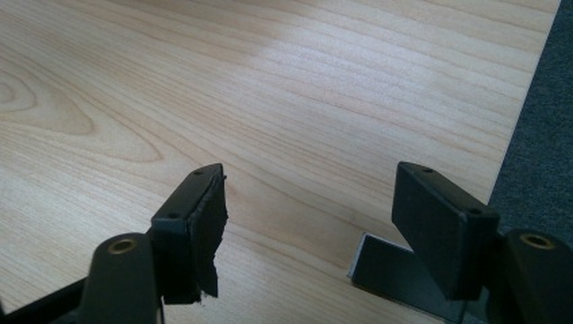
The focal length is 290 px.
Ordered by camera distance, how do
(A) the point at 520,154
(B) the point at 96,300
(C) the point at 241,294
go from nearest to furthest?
1. (B) the point at 96,300
2. (C) the point at 241,294
3. (A) the point at 520,154

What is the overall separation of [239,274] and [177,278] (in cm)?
6.5

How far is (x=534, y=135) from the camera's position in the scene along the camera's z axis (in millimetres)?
779

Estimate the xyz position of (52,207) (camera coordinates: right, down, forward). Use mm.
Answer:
(-114, 22, 142)

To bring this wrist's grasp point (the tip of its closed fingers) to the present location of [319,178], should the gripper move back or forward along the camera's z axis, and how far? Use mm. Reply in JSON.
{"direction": "forward", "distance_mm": 20}

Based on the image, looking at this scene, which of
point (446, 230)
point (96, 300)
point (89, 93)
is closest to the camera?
point (96, 300)

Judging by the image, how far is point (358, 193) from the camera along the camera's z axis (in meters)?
0.130

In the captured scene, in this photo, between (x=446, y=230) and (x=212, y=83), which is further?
(x=212, y=83)

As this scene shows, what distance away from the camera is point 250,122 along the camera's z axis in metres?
0.139

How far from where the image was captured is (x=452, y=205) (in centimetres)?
7.0

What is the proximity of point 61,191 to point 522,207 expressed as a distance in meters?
0.953

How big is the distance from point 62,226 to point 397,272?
156 mm

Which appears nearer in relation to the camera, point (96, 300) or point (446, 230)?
point (96, 300)

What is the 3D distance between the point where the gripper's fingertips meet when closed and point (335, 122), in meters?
0.037

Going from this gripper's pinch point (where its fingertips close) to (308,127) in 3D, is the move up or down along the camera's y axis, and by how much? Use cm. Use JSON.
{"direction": "up", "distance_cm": 2.2}

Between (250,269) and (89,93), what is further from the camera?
(89,93)

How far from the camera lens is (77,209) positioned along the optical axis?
14.1 cm

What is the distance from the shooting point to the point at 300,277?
0.127 m

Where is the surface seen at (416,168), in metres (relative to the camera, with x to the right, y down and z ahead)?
(0.041, 0.002, 0.091)

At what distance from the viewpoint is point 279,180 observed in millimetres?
134

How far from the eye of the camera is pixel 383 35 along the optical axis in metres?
0.140

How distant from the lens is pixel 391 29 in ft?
0.459

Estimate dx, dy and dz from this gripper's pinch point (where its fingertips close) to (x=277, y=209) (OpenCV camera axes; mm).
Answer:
(-13, 15, 20)

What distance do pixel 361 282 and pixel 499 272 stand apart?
0.213 ft

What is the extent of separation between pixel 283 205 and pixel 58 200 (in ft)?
0.361

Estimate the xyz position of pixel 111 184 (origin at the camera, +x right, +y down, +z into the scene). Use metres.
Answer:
(-0.084, 0.011, 0.141)

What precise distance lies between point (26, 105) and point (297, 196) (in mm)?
149
